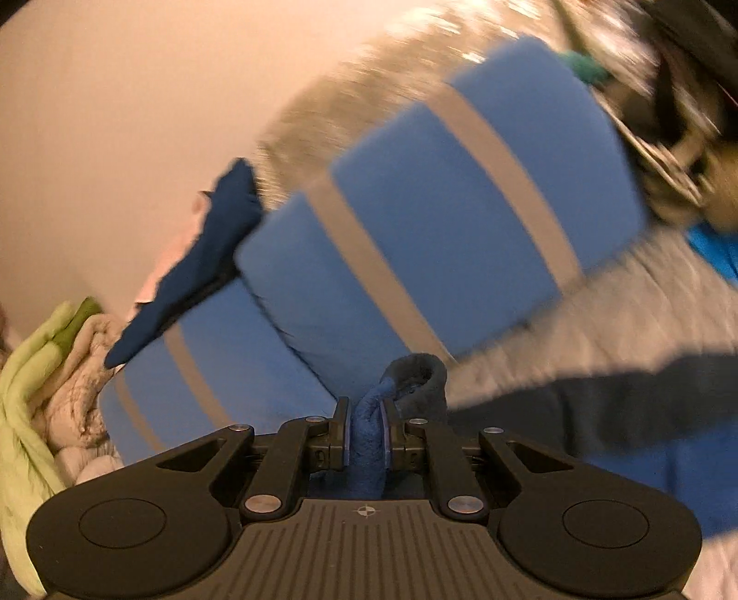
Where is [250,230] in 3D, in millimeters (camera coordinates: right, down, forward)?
(-182, -141, 501)

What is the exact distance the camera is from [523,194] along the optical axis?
37.9cm

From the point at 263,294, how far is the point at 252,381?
15.1 centimetres

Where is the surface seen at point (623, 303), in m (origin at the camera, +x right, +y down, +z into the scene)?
(0.306, -0.021, 0.330)

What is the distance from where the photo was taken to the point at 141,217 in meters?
0.75

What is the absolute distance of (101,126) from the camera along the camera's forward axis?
23.69 inches

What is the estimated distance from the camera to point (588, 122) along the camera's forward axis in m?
0.33

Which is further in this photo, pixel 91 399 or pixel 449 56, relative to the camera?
pixel 91 399

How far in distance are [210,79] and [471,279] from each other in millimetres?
720

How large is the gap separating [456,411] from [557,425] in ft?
0.38

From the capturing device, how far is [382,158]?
412 millimetres

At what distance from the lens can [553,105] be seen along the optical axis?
33.2 cm

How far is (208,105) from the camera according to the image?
2.038 ft

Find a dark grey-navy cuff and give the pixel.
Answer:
[417,378]

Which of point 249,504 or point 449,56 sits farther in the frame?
point 449,56

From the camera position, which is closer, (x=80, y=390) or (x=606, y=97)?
(x=606, y=97)

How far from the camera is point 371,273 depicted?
455 millimetres

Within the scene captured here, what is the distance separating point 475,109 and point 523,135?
0.226 ft
